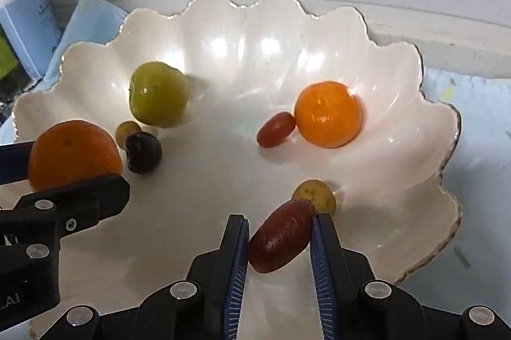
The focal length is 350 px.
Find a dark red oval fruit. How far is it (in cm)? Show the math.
Location: (285, 231)
Opposite edges: (253, 265), (313, 205)
Size in pixels = √((313 − 253)² + (265 − 205)²) = 85 px
True size ≈ 2.9 cm
Depth = focal length × true size / size in pixels = 350 × 2.9 / 85 = 11.9 cm
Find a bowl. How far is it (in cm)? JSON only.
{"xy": [247, 61], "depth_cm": 28.0}
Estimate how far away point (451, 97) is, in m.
0.262
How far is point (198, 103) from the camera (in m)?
0.274
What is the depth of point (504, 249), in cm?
17.7
